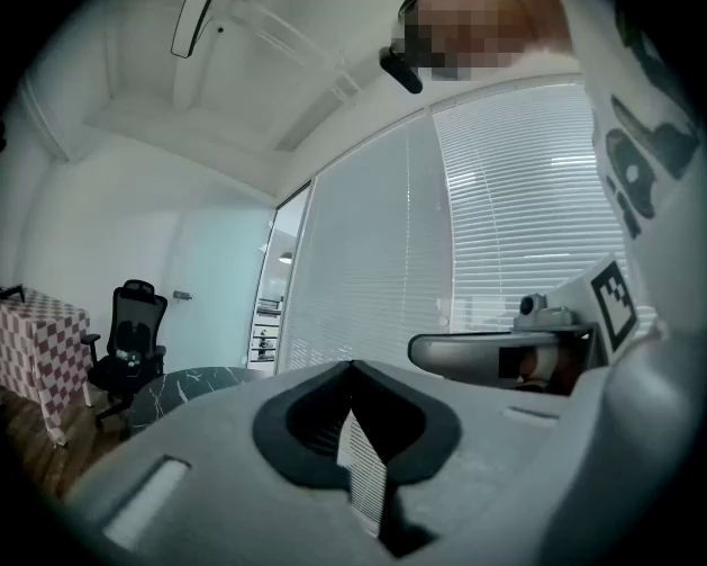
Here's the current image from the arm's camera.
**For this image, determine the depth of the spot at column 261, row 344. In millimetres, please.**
2302 mm.

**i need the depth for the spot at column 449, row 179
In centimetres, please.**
64.0 cm.

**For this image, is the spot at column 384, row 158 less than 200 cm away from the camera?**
Yes.

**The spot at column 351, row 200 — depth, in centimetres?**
108.1 cm.

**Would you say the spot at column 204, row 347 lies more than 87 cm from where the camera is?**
Yes.

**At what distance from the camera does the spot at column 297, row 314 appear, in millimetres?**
1167 mm.

